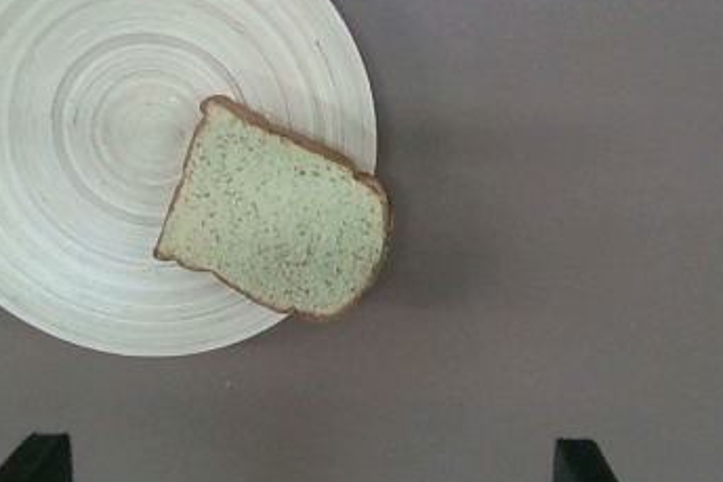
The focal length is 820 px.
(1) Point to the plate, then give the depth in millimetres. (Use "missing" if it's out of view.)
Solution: (68, 93), 531 mm
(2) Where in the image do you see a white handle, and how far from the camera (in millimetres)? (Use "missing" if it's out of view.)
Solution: missing
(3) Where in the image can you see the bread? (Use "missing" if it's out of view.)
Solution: (276, 209)
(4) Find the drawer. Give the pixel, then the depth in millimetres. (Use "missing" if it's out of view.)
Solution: missing
